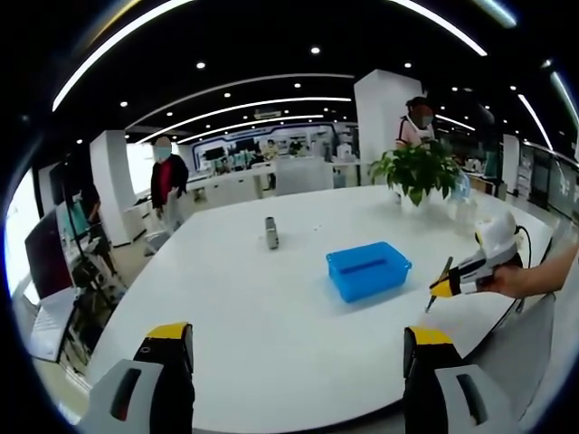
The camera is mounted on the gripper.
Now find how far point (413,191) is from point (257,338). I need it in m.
That's roughly 0.725 m.

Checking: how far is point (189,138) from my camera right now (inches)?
Somewhere near 182.3 in.

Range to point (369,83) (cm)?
Looks like 248.8 cm.

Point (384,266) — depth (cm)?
44.7 cm, roughly.

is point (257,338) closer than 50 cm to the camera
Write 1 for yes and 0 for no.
1

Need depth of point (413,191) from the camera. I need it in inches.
25.4 in or so.

